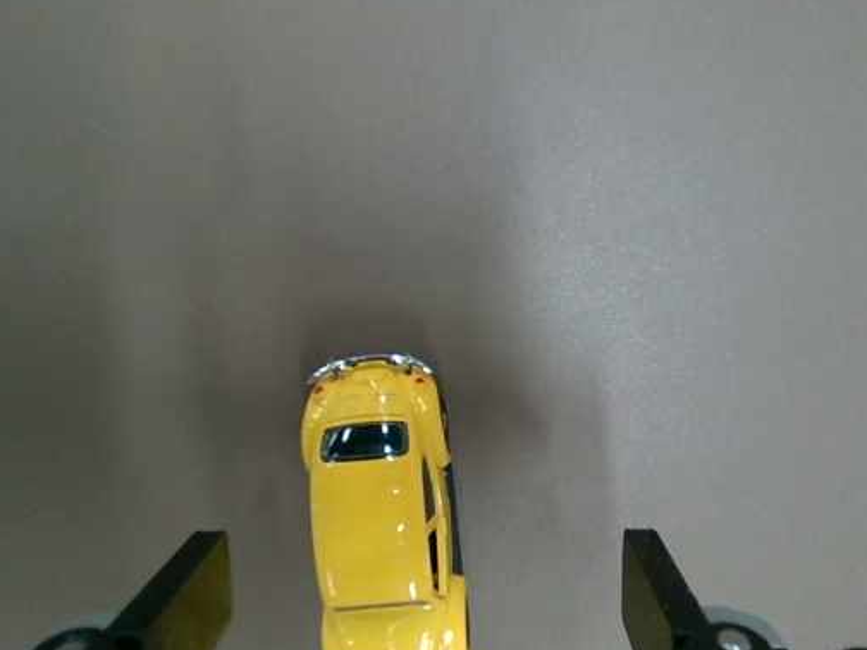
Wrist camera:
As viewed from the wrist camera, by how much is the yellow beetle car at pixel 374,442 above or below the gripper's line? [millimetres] 23 millimeters up
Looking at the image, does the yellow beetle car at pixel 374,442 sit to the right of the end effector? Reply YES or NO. NO
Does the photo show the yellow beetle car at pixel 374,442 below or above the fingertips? Above
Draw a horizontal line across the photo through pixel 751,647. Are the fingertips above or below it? Above
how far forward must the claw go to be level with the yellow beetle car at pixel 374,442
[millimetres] About 9 millimeters
